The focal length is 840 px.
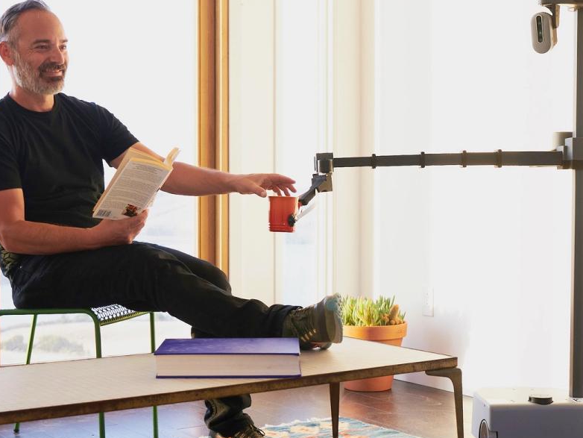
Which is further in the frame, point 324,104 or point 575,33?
point 324,104

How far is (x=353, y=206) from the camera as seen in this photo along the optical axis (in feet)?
12.4

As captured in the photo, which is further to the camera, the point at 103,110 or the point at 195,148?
the point at 195,148

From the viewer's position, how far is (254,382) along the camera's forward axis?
147 cm

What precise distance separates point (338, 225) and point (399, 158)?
1481mm

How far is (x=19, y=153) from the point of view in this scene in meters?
2.23

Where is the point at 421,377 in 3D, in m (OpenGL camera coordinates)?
(0.53, -0.64, -3.40)

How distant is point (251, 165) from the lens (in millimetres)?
3705

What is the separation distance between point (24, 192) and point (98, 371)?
0.82 meters

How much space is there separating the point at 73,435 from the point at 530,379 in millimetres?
1549

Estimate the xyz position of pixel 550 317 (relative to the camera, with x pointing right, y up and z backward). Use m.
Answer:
(0.89, -0.34, -2.87)

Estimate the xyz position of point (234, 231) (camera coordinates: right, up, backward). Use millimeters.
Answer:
(-247, -55, -3649)

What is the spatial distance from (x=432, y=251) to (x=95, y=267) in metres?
1.66

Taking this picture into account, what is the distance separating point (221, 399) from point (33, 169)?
79 cm

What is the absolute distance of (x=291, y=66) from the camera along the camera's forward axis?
12.5ft

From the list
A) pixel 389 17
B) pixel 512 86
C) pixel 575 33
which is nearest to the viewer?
pixel 575 33

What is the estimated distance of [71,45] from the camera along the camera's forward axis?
3.33 metres

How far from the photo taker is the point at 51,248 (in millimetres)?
2075

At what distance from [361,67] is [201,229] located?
1026 millimetres

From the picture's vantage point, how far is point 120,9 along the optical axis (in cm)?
345

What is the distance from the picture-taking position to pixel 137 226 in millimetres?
2023

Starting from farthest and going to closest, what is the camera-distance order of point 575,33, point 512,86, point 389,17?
1. point 389,17
2. point 512,86
3. point 575,33

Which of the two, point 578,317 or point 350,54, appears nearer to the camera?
point 578,317
